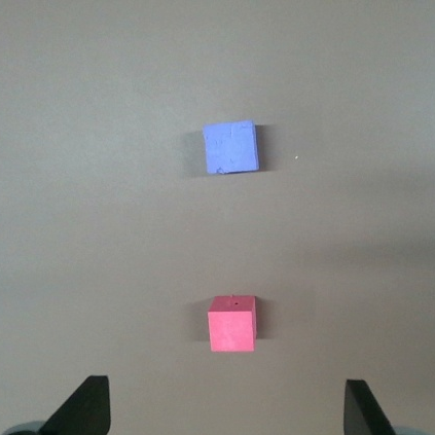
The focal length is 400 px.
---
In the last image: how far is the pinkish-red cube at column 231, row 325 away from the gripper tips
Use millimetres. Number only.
380

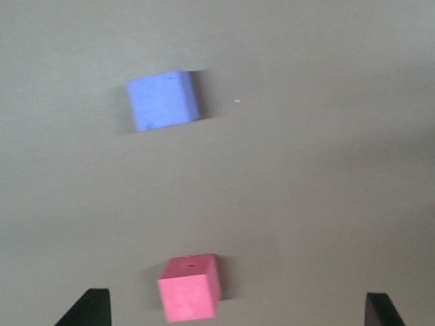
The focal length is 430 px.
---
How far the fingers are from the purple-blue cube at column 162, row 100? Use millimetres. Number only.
358

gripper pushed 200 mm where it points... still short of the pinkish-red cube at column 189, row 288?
Yep.

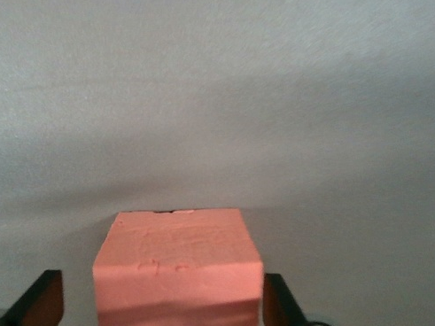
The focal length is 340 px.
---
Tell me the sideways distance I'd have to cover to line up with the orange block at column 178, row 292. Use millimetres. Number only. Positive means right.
8

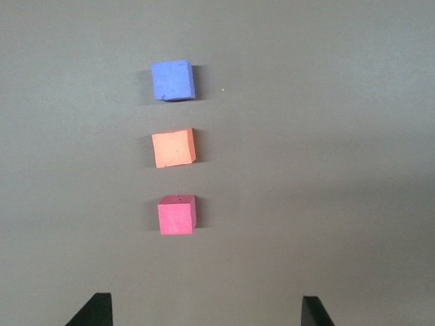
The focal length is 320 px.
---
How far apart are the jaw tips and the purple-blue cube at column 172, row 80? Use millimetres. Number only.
449

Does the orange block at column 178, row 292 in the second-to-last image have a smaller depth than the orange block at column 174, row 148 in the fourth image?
Yep.

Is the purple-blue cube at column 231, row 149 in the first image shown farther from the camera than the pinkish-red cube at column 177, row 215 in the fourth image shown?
Nope.

